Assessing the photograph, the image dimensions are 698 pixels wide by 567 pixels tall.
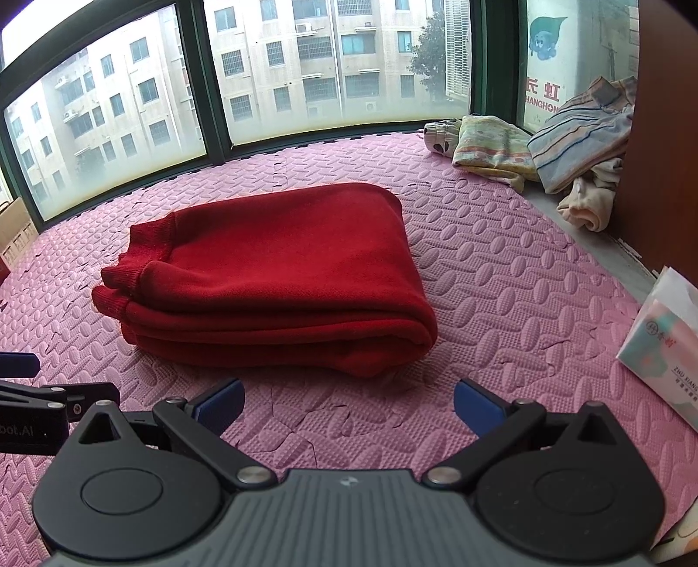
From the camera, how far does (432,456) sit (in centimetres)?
15.6

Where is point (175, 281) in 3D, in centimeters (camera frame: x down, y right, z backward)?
(-1.4, -11.5, -19.5)

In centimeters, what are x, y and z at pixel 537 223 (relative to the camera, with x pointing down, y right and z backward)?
(-8.8, 21.2, -31.2)

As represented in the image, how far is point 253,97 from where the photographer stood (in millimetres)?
555

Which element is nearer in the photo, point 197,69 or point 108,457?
point 108,457

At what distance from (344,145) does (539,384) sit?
53.8 cm

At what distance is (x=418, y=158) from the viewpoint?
0.480 meters

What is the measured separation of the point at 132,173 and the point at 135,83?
0.221 meters

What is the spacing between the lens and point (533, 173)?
378mm

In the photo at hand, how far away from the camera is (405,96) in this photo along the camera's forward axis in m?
0.605

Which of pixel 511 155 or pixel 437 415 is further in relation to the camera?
pixel 511 155

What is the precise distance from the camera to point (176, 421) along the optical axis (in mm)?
72

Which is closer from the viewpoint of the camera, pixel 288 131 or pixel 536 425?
pixel 536 425

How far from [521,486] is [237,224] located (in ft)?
0.835

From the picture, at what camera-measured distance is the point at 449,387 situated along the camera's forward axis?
18.8 cm

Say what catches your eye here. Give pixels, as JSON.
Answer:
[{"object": "tissue pack", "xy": [663, 345]}]

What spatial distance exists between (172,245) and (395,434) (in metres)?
0.223

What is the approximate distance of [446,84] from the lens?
23.19 inches
